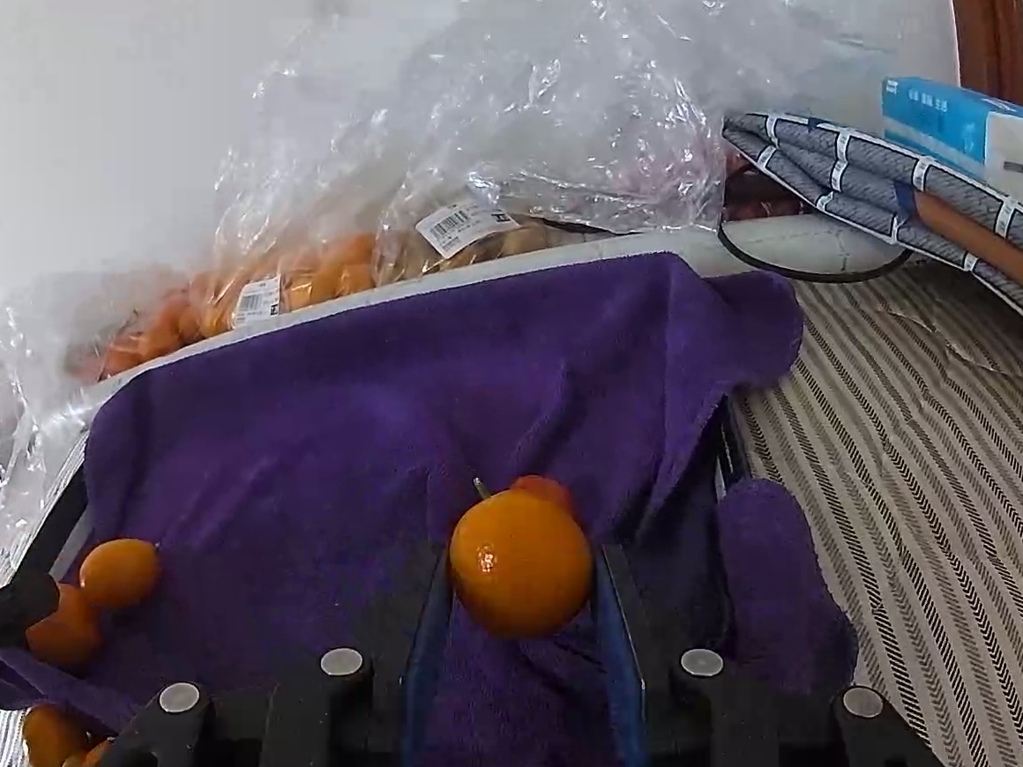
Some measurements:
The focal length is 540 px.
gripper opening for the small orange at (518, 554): 3.0 cm
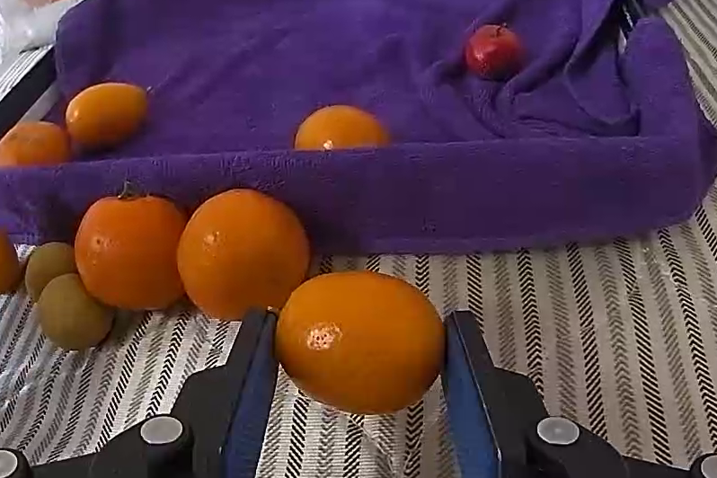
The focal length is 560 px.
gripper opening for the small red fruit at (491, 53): 2.5 cm
